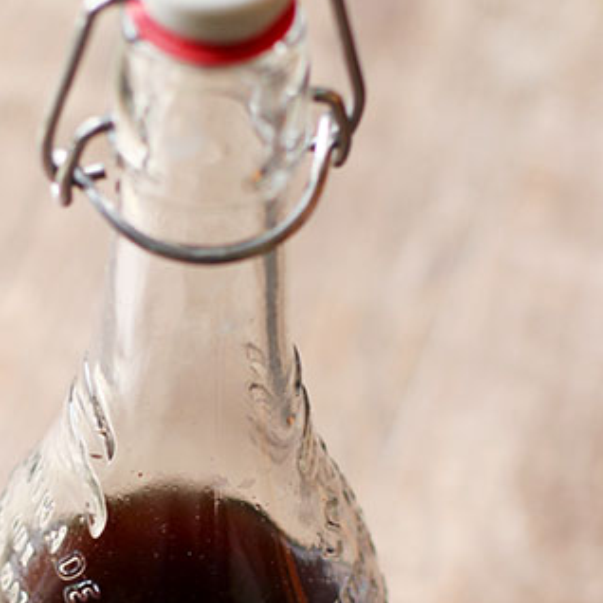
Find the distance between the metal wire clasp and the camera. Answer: 552 millimeters
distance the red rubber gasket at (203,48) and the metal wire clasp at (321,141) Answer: 51 millimeters
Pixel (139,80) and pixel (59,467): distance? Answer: 120 millimeters
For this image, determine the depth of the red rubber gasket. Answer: 507 millimeters
